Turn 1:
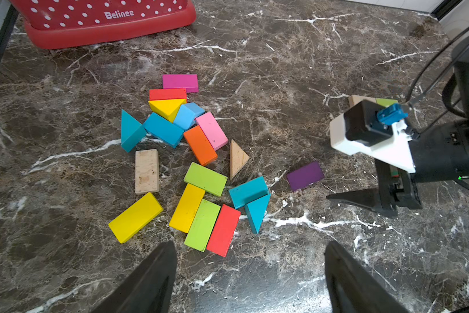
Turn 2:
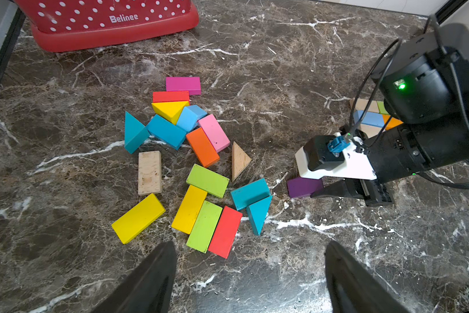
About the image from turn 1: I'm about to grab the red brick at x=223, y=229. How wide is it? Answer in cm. The red brick at x=223, y=229 has a width of 2.9 cm.
